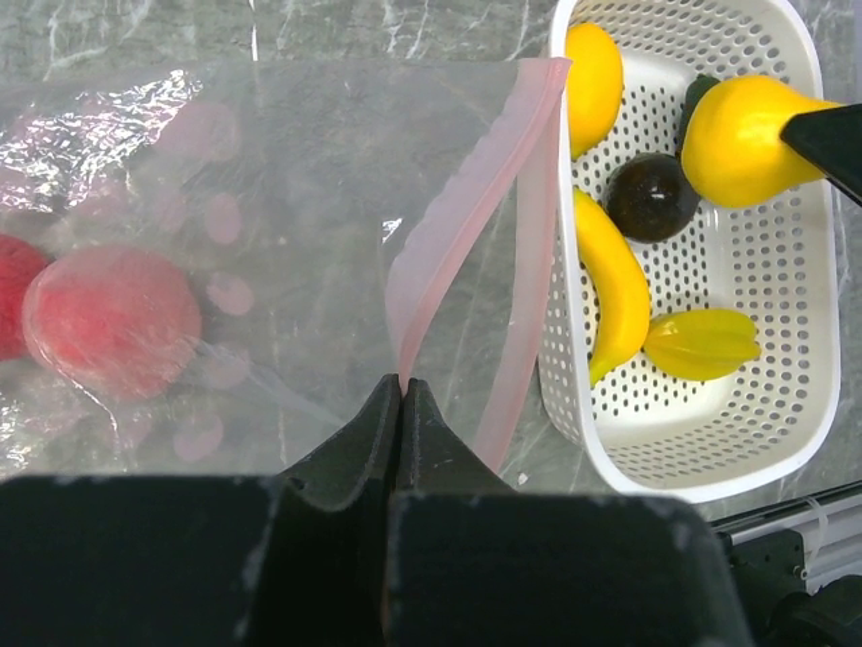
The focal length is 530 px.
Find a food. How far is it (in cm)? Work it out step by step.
Location: (651, 201)
Endpoints: (628, 162), (671, 237)
Span in the image = sqrt((671 - 628)**2 + (237 - 162)**2) = 86 px
Real span ~ 6.4 cm
Depth = focal length * real span / span in the image = 530 * 6.4 / 86 = 39.4 cm
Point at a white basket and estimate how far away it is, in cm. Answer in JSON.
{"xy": [695, 441], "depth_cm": 42.2}
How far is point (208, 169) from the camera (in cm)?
32.3
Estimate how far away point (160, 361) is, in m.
0.299
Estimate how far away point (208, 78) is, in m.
0.324
